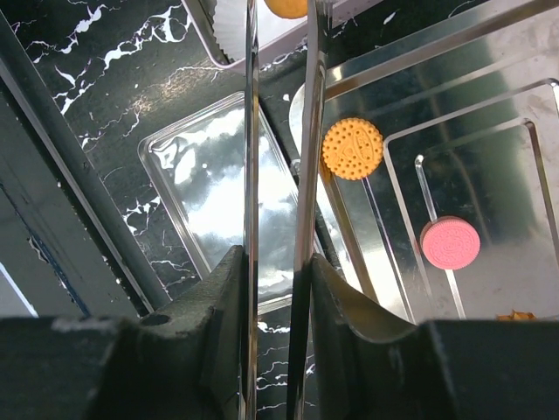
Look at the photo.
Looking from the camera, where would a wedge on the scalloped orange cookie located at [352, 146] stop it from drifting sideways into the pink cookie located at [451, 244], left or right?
right

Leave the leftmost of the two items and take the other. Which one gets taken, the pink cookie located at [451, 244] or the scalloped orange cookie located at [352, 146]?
the pink cookie

